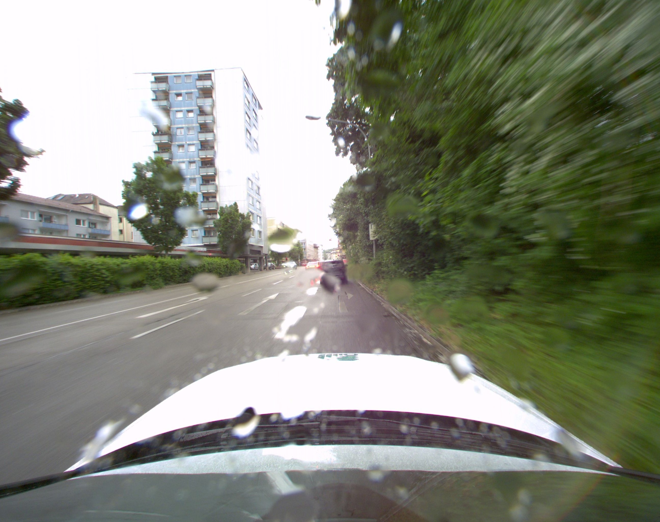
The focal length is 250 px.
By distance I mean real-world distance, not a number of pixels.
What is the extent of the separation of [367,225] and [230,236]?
27277 mm

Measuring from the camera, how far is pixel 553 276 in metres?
2.96

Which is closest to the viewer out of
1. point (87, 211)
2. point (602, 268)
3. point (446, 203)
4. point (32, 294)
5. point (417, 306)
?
point (602, 268)

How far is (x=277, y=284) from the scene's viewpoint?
17036 millimetres

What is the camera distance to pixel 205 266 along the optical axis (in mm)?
25603

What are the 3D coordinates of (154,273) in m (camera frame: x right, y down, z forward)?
(-13.67, 1.02, 18.71)

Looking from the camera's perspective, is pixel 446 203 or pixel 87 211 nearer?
pixel 446 203

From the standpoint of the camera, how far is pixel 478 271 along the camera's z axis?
4.15 m

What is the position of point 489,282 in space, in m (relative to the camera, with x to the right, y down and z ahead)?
(2.41, 0.34, 3.85)

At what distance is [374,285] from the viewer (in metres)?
12.2

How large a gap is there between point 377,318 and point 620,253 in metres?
4.84

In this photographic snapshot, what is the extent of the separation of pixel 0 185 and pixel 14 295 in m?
4.50

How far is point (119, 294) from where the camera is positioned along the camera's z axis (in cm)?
1523

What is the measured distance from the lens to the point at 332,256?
15.2 meters

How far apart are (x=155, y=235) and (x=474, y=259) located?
80.9ft

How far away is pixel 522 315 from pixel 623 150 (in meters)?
2.08

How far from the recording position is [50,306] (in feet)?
37.7

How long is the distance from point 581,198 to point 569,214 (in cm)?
19

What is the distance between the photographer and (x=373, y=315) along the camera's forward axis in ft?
22.6

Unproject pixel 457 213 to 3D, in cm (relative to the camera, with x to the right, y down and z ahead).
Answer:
(186, -68, 375)

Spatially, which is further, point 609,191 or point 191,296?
point 191,296

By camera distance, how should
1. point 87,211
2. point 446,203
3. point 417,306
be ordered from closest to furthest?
point 446,203 < point 417,306 < point 87,211
